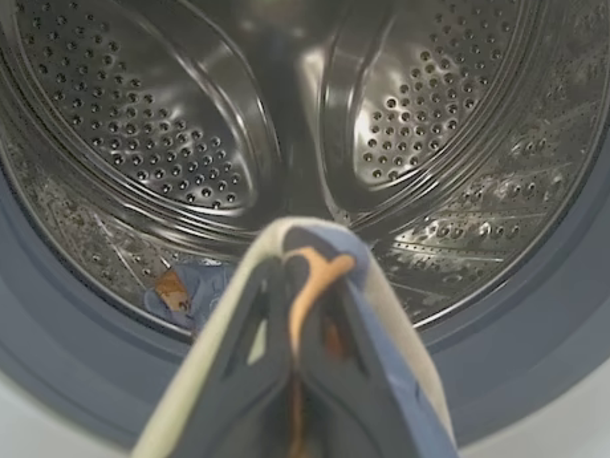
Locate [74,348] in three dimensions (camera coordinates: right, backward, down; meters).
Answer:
(-0.097, -0.280, 0.050)

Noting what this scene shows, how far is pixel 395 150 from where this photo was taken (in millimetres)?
566

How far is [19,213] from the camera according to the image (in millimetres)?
274

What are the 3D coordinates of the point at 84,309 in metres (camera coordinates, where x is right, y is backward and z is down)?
(-0.101, -0.303, 0.037)

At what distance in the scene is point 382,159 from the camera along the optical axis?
0.57m

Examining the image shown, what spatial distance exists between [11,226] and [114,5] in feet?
0.88

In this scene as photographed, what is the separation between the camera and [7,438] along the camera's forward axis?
0.911 ft

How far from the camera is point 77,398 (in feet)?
0.90

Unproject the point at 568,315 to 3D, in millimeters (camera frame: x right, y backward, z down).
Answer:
(119, -297, 39)

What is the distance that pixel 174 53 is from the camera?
518 mm

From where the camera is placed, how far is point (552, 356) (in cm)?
29.5

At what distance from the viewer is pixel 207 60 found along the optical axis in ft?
1.74

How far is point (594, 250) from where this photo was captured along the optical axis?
298 millimetres
